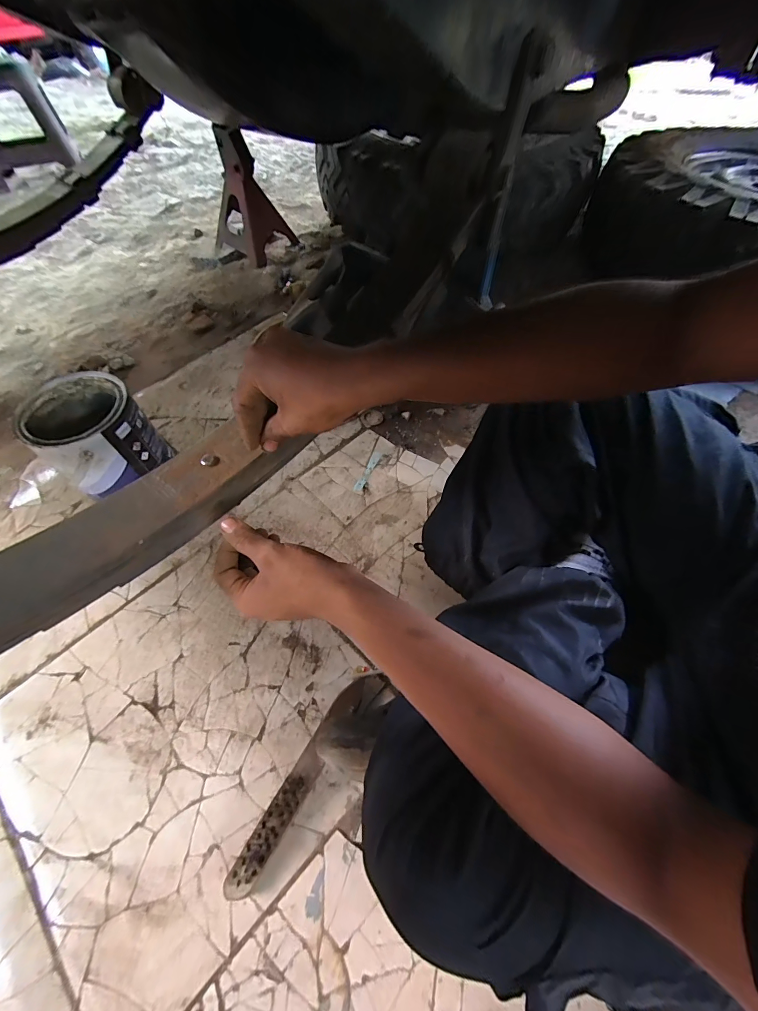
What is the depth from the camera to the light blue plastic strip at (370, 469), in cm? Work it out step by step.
Edges: (380, 452), (357, 493)
Real size parallel to the image plane ~ 8.5 cm
Size in the image = sqrt((380 - 357)**2 + (493 - 452)**2) = 47 px
Focal length ~ 370 px
Distance = focal length * real size / size in the image = 370 * 8.5 / 47 = 66.9 cm
